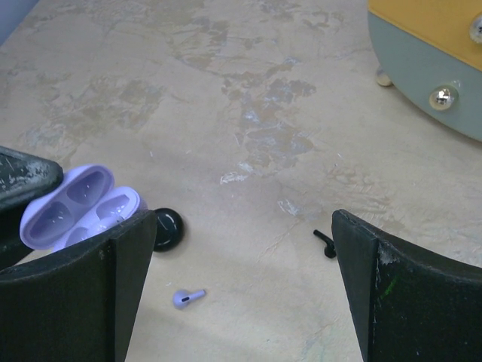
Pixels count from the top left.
Must the charging case at pixel (86, 205) go left or right to be in the horizontal centre of the picture?
(A) left
(B) right
B
In this photo, which way must the charging case at pixel (86, 205) travel vertically to reach the lilac earbud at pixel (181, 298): up or down?
(A) down
(B) up
A
To put the lilac earbud where the charging case at pixel (86, 205) is, should it go right or left in the photo?
(A) right
(B) left
B
Tell me: is the lilac earbud closer to or farther from the camera than the charging case at pixel (86, 205)?
(A) farther
(B) closer
A
